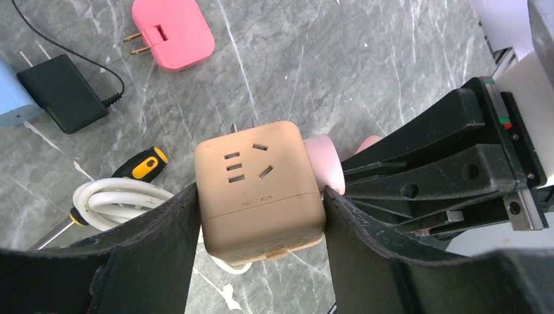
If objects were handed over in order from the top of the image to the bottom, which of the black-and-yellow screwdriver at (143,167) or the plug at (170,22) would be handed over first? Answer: the plug
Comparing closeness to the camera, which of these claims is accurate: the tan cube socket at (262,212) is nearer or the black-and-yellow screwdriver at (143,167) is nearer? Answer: the tan cube socket is nearer
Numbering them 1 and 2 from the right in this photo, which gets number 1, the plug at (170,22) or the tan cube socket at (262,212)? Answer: the tan cube socket
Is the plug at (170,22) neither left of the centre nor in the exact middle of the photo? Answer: no
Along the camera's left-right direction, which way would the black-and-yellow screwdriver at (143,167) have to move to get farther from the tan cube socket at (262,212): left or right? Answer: left
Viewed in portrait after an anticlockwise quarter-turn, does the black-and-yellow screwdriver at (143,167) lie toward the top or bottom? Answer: bottom
